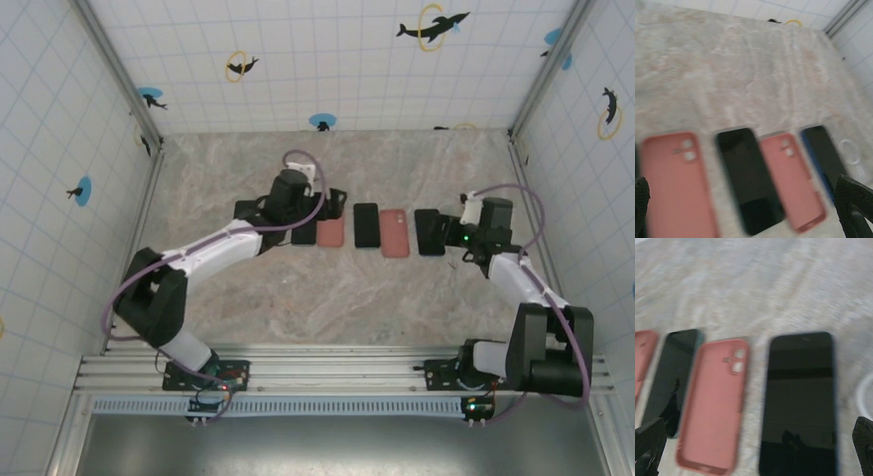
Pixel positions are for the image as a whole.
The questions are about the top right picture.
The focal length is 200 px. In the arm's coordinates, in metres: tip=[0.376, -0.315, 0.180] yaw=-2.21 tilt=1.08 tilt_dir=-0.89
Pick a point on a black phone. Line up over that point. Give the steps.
Black phone: at (747, 178)
Spot straight below the gripper: (680, 215)
Error right in the picture ~ 0.085 m
Error up in the picture ~ 0.050 m
Picture right, in the arm's axes = (cos(yaw), sin(yaw)) = (cos(-2.21), sin(-2.21)) = (-0.597, -0.803)
Picture up, in the arm's axes = (-sin(yaw), cos(yaw)) = (0.803, -0.597)
Move = error right * picture right + error up * picture up = 0.085 * (-0.597, -0.803) + 0.050 * (0.803, -0.597) = (-0.011, -0.098) m
Target = tip + move = (0.376, -0.315) + (-0.011, -0.098) = (0.365, -0.413) m
Distance to move = sqrt((-0.011)**2 + (-0.098)**2) = 0.099 m
Already lined up (within 0.02 m)? 0.099 >= 0.02, so no
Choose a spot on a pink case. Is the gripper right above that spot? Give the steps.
Pink case: at (677, 183)
Spot straight below the gripper: (680, 215)
Error right in the picture ~ -0.009 m
Error up in the picture ~ 0.036 m
Picture right, in the arm's axes = (cos(yaw), sin(yaw)) = (cos(-2.21), sin(-2.21)) = (-0.597, -0.803)
Picture up, in the arm's axes = (-sin(yaw), cos(yaw)) = (0.803, -0.597)
Move = error right * picture right + error up * picture up = -0.009 * (-0.597, -0.803) + 0.036 * (0.803, -0.597) = (0.034, -0.014) m
Target = tip + move = (0.376, -0.315) + (0.034, -0.014) = (0.410, -0.329) m
Distance to move = sqrt(0.034**2 + (-0.014)**2) = 0.037 m
Lined up (within 0.02 m)? 0.037 >= 0.02, so no
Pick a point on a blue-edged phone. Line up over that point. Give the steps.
Blue-edged phone: at (821, 158)
Spot straight below the gripper: (680, 215)
Error right in the picture ~ 0.236 m
Error up in the picture ~ 0.101 m
Picture right, in the arm's axes = (cos(yaw), sin(yaw)) = (cos(-2.21), sin(-2.21)) = (-0.597, -0.803)
Picture up, in the arm's axes = (-sin(yaw), cos(yaw)) = (0.803, -0.597)
Move = error right * picture right + error up * picture up = 0.236 * (-0.597, -0.803) + 0.101 * (0.803, -0.597) = (-0.060, -0.250) m
Target = tip + move = (0.376, -0.315) + (-0.060, -0.250) = (0.316, -0.565) m
Distance to move = sqrt((-0.060)**2 + (-0.250)**2) = 0.257 m
Already lined up (within 0.02 m)? 0.257 >= 0.02, so no
